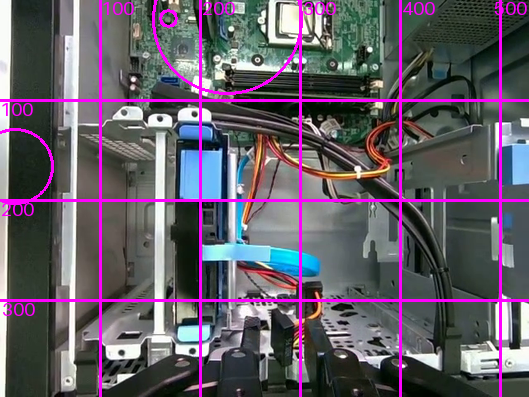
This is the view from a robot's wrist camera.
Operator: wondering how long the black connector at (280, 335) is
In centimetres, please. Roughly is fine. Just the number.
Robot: 3
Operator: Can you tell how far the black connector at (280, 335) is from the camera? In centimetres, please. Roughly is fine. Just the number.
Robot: 16
